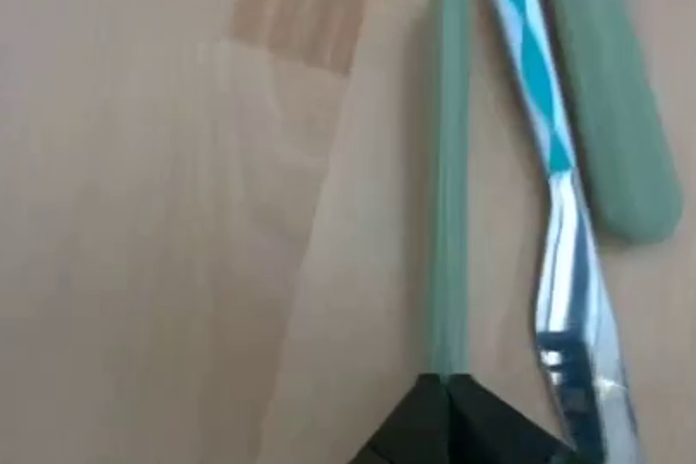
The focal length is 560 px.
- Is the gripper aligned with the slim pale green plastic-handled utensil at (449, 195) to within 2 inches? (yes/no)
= Yes.
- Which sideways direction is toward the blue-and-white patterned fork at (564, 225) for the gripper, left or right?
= right
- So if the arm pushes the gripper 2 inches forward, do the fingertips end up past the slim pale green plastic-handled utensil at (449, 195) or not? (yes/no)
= Yes.
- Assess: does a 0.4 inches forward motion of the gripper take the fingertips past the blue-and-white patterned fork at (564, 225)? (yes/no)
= No.
